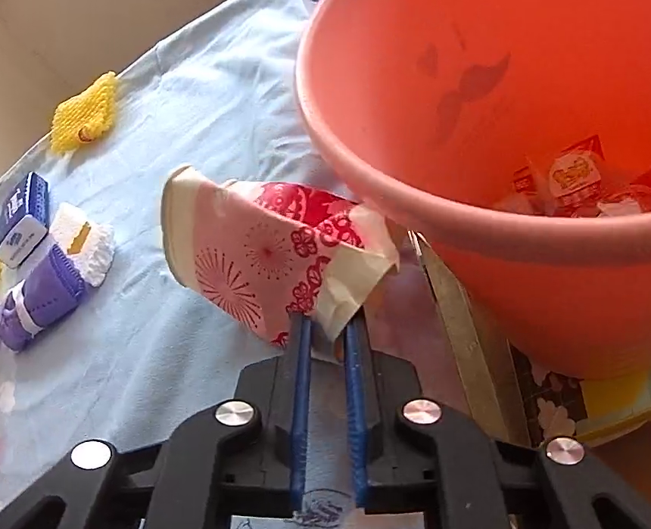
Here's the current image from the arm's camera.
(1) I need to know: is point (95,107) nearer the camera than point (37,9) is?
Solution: Yes.
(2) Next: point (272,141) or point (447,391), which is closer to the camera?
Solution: Point (447,391).
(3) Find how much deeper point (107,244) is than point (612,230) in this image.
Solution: 16.9 cm.
